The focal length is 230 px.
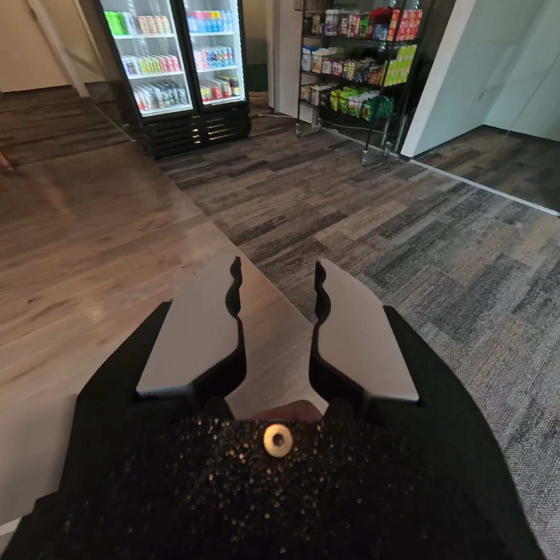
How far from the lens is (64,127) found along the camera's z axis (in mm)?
3630

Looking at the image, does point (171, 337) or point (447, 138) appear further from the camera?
point (447, 138)

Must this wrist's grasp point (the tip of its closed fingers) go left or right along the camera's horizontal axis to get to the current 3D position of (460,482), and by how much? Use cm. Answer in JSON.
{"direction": "right", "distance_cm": 3.7}

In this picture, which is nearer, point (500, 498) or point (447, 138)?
point (500, 498)

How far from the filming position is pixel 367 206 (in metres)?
2.202

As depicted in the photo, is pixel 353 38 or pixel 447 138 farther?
pixel 447 138

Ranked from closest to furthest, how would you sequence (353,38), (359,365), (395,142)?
1. (359,365)
2. (353,38)
3. (395,142)

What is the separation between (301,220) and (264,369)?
132.8 cm

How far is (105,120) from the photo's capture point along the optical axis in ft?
12.621

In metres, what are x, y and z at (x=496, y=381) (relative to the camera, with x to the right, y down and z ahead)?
(1.075, 0.506, 1.165)

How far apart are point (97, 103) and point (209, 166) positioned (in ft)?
12.390

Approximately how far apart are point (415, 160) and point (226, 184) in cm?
228.7

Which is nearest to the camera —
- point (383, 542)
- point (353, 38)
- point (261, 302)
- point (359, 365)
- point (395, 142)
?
point (383, 542)

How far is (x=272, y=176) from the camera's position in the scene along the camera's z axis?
2.591 metres

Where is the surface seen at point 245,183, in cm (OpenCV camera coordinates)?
(-36.9, -101.9, 248.5)

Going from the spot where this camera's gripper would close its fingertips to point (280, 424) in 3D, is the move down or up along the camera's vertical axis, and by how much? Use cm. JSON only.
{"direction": "down", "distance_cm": 4.3}

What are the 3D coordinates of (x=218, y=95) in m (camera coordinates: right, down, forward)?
(-0.763, -2.280, 2.908)

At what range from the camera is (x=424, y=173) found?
8.656ft

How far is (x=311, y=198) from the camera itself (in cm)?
229.3

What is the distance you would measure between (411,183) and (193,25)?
276.1 centimetres

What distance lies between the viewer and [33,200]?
88.32 inches

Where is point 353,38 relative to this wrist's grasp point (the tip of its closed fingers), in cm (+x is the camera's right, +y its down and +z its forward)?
(70.7, -231.1, 211.9)

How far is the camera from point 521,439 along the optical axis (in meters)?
1.007

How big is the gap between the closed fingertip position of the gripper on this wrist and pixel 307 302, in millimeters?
1357

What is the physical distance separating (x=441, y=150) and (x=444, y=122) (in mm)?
361

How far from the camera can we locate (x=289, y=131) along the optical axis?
353.0 centimetres

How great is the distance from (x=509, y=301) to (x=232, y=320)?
2.034 meters
